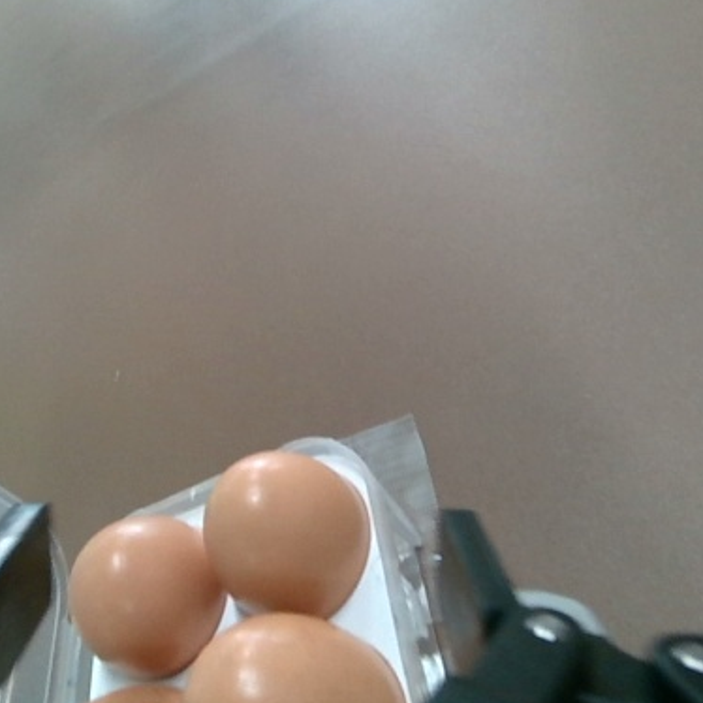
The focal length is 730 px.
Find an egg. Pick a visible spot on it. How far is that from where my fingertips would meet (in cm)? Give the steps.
Where the fingertips would meet: pixel (250, 529), depth: about 16.4 cm
Egg: pixel (145, 591), depth: about 18.0 cm
Ahead = object depth - fingertip depth = 18.0 - 16.4 = 1.6 cm
Right of the fingertips: about -2.7 cm
Down from the fingertips: about 2.1 cm
Straight-line distance = sqrt(ahead^2 + right^2 + down^2) = sqrt(1.6^2 + (-2.7)^2 + 2.1^2) = 3.8 cm
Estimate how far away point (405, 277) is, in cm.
28.5
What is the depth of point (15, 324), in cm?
42.1
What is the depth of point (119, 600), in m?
0.179
